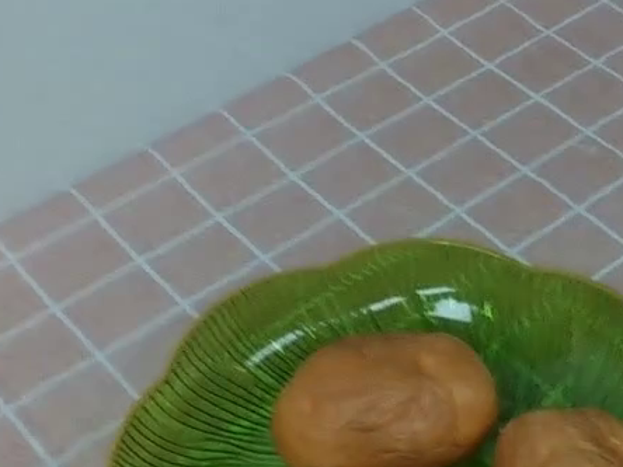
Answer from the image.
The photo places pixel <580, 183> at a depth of 65.5 centimeters.
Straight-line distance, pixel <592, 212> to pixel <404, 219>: 9.6 centimeters.
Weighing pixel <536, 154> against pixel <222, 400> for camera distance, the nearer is pixel <222, 400>.
